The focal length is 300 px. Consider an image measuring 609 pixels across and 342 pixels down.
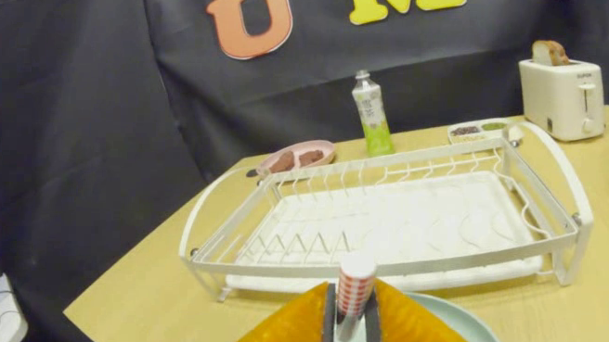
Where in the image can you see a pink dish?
(297, 158)

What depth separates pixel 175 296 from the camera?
34.8cm

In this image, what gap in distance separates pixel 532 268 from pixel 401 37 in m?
0.766

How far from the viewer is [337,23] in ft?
2.543

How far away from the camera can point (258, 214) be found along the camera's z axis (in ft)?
1.630

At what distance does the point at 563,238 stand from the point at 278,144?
0.880 metres

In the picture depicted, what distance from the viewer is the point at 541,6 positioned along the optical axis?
529mm

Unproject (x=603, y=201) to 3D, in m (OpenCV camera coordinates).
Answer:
(0.398, 0.052, 0.246)

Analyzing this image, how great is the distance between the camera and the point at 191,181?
101.3 cm

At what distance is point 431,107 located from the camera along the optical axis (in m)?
0.785

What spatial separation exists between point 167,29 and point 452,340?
1149mm

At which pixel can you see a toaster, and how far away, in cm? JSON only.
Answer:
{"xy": [563, 96], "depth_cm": 38.0}

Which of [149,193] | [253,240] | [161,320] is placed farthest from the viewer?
[149,193]

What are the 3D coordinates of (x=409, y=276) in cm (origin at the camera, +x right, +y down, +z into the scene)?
(9.6, 11.6, 25.4)

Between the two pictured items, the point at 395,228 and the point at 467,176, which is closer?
the point at 395,228

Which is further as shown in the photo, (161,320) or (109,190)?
(109,190)

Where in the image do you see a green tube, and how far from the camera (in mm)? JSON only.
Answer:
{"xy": [372, 113], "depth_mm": 595}

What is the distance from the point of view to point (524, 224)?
0.883 ft

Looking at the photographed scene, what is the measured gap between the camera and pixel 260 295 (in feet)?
1.046

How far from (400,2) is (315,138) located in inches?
21.70
